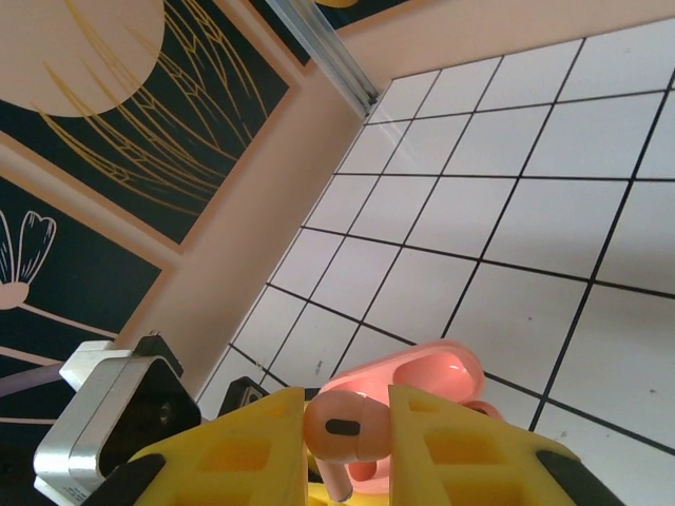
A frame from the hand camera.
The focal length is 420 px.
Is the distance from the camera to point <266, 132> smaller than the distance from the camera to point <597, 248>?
no
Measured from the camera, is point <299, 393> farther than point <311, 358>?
no
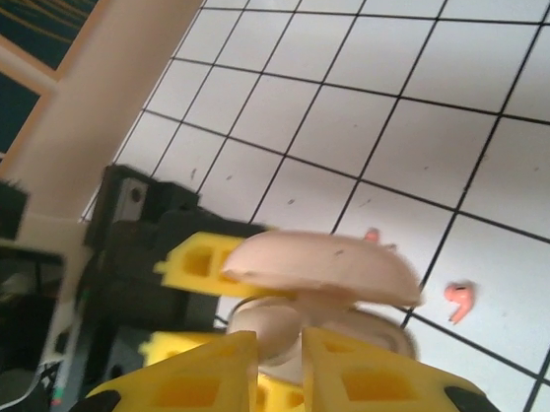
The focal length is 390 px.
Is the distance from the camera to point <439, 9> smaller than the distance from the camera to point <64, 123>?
yes
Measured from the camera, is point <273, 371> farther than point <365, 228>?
no
